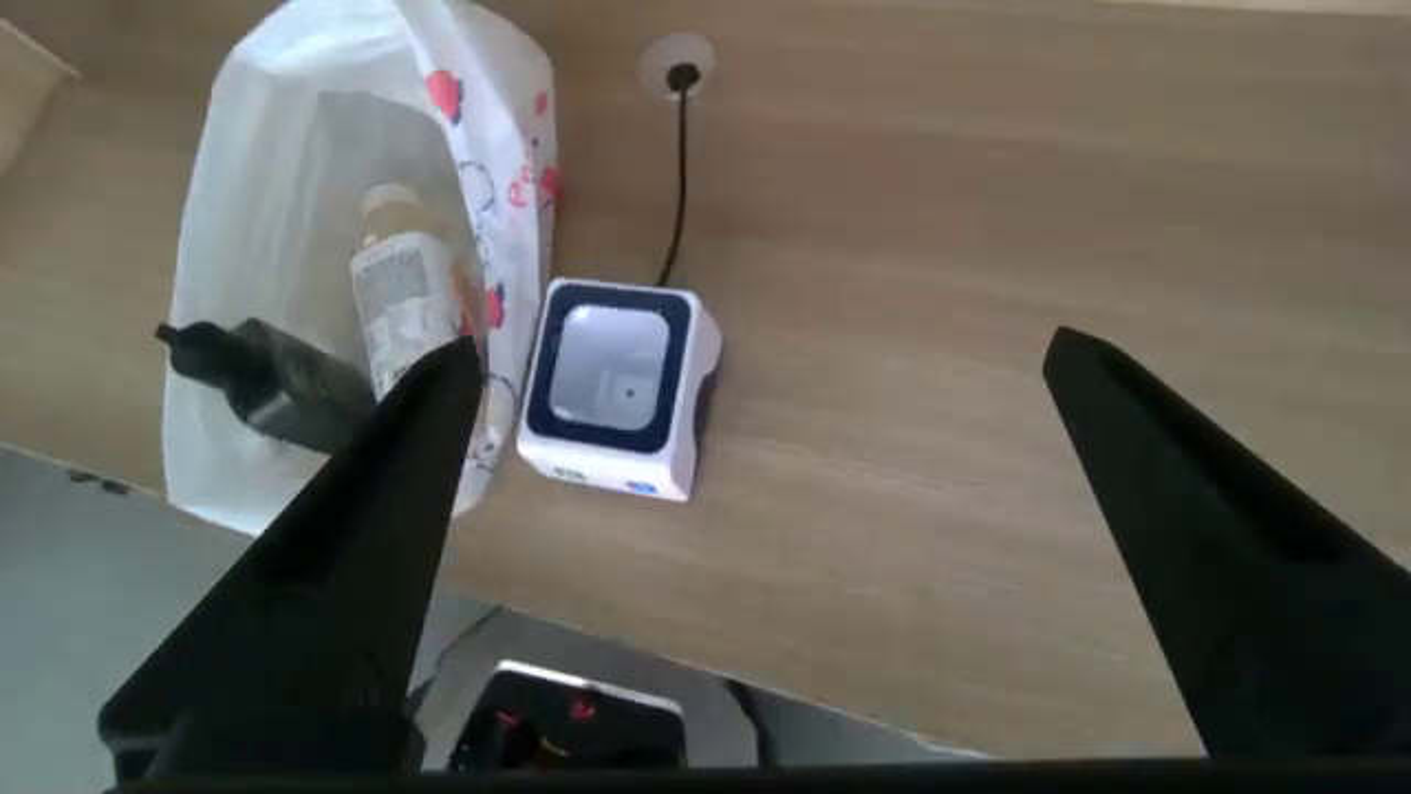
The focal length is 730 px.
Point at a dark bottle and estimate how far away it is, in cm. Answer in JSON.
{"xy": [300, 398], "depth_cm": 40.1}
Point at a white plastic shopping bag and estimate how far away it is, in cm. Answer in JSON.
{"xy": [375, 91], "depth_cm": 48.8}
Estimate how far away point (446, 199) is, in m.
0.503
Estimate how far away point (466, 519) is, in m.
0.450
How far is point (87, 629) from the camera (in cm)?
131.1
